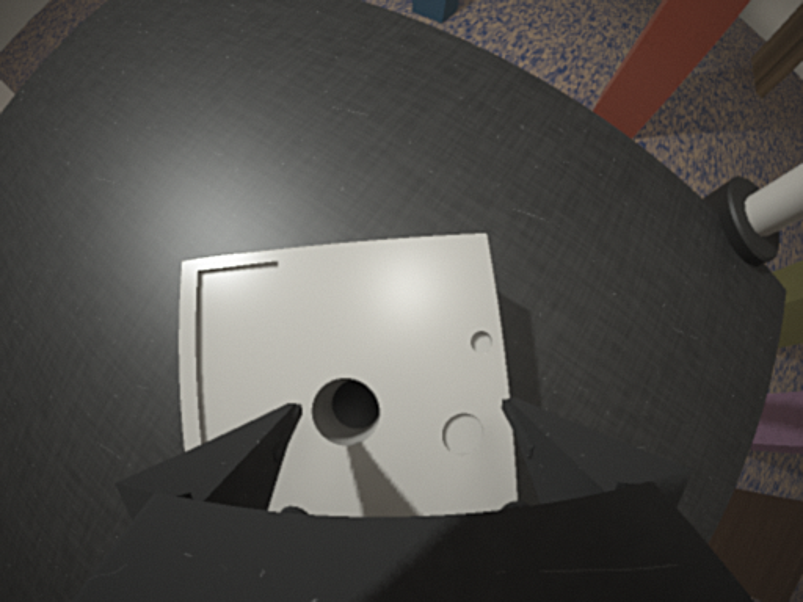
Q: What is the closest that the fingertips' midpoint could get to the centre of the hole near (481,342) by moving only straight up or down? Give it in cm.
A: about 4.5 centimetres
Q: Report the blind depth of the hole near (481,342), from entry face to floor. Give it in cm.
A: about 0.4 centimetres
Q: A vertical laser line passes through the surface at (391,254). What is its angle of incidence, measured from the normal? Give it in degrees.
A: about 0 degrees
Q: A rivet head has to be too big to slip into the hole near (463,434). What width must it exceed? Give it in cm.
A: about 1.9 centimetres
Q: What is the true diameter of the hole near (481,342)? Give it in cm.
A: about 1.0 centimetres
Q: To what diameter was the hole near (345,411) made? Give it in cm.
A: about 3.0 centimetres
